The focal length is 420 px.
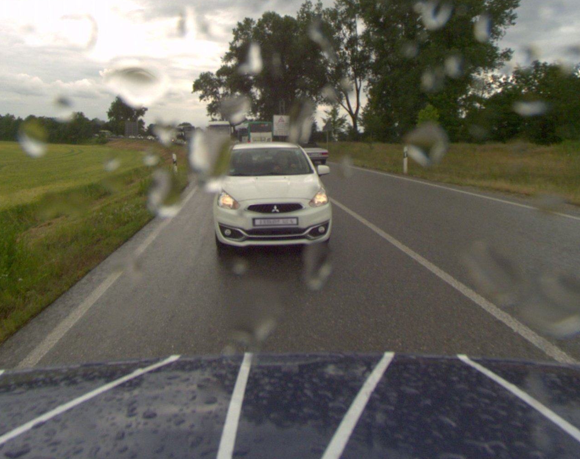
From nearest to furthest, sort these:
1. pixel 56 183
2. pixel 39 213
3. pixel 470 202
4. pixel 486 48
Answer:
pixel 470 202 → pixel 39 213 → pixel 56 183 → pixel 486 48

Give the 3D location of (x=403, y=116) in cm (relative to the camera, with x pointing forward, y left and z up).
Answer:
(6247, -1683, 1694)

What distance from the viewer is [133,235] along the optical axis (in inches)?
284

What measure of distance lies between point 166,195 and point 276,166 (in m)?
5.47

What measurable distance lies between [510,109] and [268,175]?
5056 cm

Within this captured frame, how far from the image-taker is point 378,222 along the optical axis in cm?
840

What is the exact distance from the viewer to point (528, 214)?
893cm

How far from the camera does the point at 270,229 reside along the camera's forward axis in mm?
5771

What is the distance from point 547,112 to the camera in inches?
1963

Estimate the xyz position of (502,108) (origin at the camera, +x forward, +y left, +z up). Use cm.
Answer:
(5175, -2578, 1495)

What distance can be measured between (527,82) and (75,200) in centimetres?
5656

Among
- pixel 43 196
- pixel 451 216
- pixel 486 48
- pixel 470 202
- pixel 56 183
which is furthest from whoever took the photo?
pixel 486 48

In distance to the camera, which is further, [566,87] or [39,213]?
[566,87]

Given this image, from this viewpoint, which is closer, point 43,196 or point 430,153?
point 43,196

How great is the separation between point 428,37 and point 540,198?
57.0 meters

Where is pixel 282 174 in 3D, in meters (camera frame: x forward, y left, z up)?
(7.61, 0.17, 1.02)

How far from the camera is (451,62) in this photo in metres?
57.3

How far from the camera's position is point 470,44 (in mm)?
58385

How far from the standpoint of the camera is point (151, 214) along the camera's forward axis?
358 inches

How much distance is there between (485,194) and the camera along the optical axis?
39.0 feet

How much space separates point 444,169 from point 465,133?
36.9m

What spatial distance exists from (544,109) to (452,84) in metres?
15.2

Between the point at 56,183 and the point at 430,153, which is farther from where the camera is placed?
the point at 430,153
